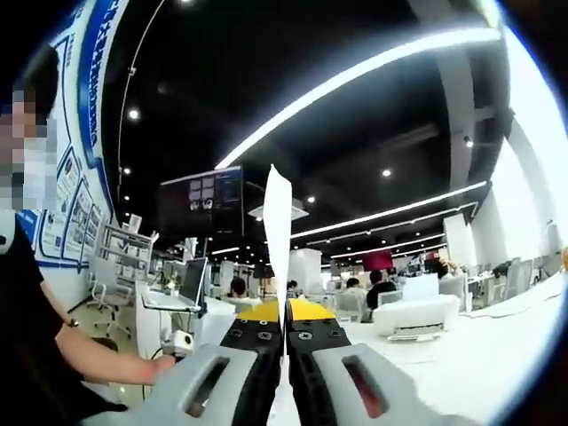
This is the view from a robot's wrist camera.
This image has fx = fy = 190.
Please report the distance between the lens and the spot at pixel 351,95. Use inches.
Estimated at 69.3 in.
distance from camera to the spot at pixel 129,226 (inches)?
Close to 138.9 in.
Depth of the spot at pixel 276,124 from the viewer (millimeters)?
1773 mm or so.
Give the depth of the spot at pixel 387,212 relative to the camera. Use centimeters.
Somewhere near 378.6 cm.
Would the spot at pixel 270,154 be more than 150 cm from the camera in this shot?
yep
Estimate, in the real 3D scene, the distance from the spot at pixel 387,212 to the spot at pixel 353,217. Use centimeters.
I get 85.2 cm.
